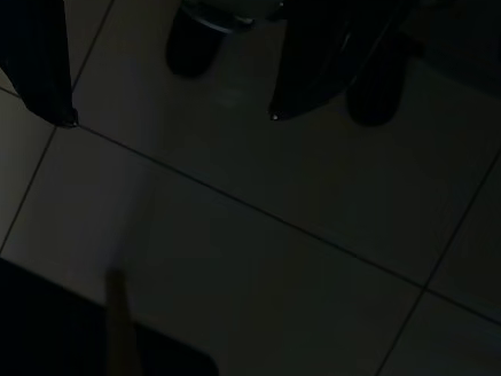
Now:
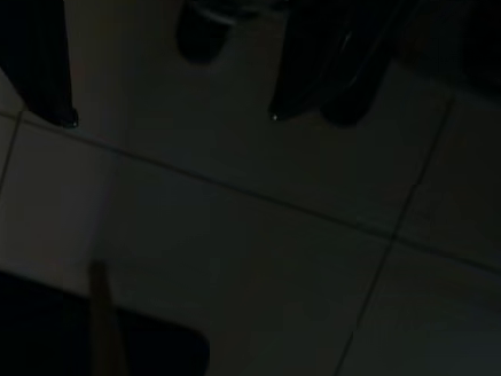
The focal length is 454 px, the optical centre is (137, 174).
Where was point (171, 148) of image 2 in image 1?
[207, 164]
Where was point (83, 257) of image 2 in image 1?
[103, 263]
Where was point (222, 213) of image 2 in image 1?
[251, 237]
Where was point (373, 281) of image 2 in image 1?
[399, 329]
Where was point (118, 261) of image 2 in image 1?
[138, 273]
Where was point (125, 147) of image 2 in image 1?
[161, 157]
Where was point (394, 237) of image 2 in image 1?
[426, 286]
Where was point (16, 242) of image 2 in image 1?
[38, 239]
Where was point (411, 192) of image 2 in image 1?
[448, 241]
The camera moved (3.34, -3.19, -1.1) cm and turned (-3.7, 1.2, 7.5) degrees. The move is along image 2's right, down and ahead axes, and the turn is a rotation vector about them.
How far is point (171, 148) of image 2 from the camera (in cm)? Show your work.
In image 1: (207, 164)
Lens distortion: small
Without the rotation = (207, 164) rotated by (3.7, -1.2, -7.5) degrees = (194, 126)
Shift in x = 194 - 171 = 23 px
Pixels from centre = 194 - 137 = 57 px
Depth = (focal length * move right - pixels from centre * move ahead) / shift = (454 * 3.34 - 57 * (-1.1)) / 23 = (1516.36 - (-62.7)) / 23 = 1579.06 / 23 = 68.7 cm
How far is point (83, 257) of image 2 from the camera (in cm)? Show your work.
In image 1: (103, 263)
Lens distortion: small
Without the rotation = (103, 263) rotated by (3.7, -1.2, -7.5) degrees = (104, 237)
Shift in x = 104 - 83 = 21 px
Pixels from centre = 104 - 137 = -33 px
Depth = (focal length * move right - pixels from centre * move ahead) / shift = (454 * 3.34 - (-33) * (-1.1)) / 21 = (1516.36 - 36.3) / 21 = 1480.06 / 21 = 70.5 cm
